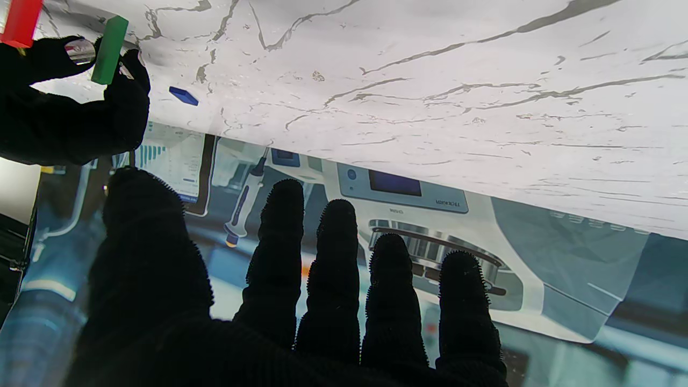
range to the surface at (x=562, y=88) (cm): 14
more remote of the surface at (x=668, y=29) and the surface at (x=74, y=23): surface at (x=74, y=23)
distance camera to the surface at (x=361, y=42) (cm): 14
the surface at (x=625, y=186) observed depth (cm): 25
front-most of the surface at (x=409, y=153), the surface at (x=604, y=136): surface at (x=604, y=136)
